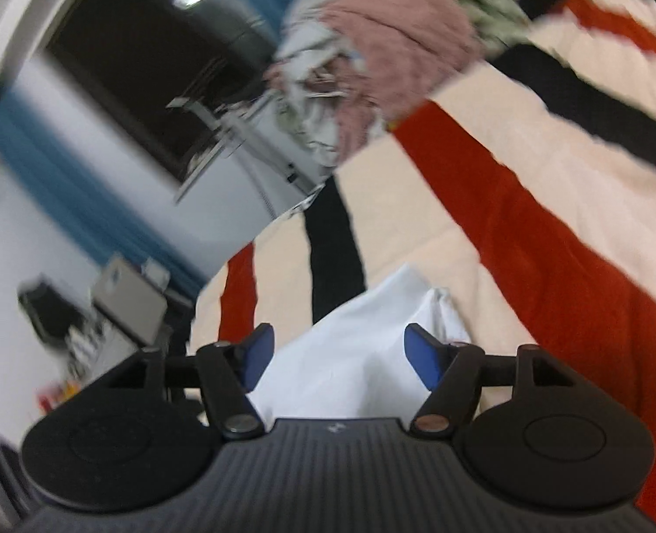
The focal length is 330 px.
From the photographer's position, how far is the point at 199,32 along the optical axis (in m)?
1.290

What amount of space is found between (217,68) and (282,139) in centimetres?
60.8

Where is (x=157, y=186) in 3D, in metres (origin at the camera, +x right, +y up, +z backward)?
(-0.984, 0.448, -1.644)

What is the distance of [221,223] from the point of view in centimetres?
178.6

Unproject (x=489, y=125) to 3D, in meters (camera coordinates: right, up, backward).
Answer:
(0.207, 0.180, -0.354)

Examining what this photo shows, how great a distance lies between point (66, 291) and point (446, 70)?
2.082 m

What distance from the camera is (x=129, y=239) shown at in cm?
165.5

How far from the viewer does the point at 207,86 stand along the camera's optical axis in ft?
4.839

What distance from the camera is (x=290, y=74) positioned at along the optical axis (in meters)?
1.003

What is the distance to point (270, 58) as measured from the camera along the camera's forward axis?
1.432m

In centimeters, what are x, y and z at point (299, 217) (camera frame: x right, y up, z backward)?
(-5.0, 8.4, -56.1)

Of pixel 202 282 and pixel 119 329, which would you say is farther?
pixel 202 282

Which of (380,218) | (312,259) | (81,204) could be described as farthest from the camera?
(81,204)

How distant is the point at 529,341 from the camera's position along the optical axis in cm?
18.6

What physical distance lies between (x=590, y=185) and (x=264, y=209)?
1.642m

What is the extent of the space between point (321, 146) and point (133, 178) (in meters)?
1.195

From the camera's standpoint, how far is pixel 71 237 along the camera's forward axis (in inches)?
62.21

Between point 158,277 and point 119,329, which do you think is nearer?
point 119,329

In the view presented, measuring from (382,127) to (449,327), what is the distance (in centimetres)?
93.5

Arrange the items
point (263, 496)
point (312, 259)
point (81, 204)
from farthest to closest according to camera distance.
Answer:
1. point (81, 204)
2. point (312, 259)
3. point (263, 496)

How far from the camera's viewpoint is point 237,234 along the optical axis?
1824mm

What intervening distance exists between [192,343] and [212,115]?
1.036 meters
